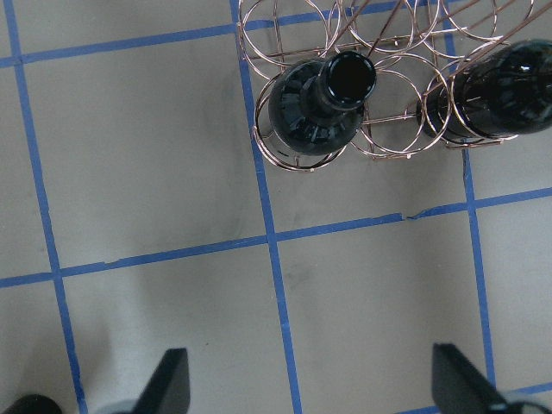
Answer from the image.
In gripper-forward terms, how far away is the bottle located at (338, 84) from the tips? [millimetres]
50 millimetres
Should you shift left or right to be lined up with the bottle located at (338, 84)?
right
